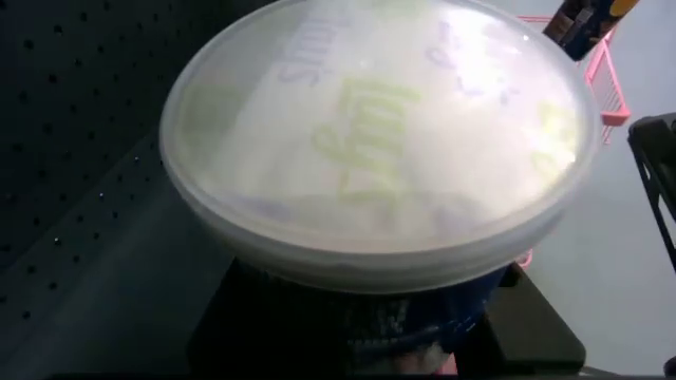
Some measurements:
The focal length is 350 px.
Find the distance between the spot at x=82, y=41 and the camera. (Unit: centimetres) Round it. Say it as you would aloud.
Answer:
Twenty-seven centimetres.
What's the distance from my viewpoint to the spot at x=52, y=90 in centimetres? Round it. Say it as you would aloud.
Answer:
Twenty-five centimetres.
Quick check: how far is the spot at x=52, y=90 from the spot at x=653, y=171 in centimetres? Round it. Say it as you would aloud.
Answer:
Eighty-three centimetres.
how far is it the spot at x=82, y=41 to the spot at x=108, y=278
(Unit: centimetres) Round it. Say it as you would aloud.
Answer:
Twenty centimetres.
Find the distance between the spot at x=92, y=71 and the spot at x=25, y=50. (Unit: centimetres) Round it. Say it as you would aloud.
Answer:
Four centimetres.
